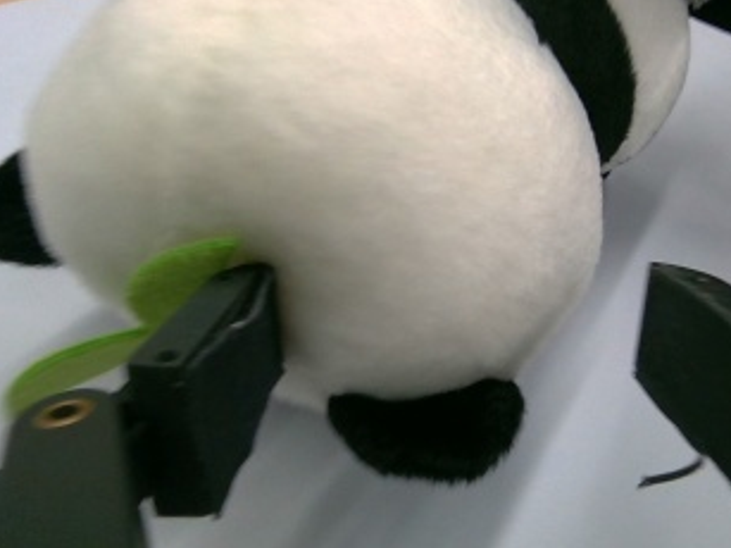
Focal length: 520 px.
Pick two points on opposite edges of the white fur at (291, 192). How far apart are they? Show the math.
True size ≈ 12.4 cm
Edges: (32, 192), (598, 192)
Size in the image = 598 - 32 = 566 px
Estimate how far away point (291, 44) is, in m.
0.09
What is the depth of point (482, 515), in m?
0.15
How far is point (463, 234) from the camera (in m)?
0.10
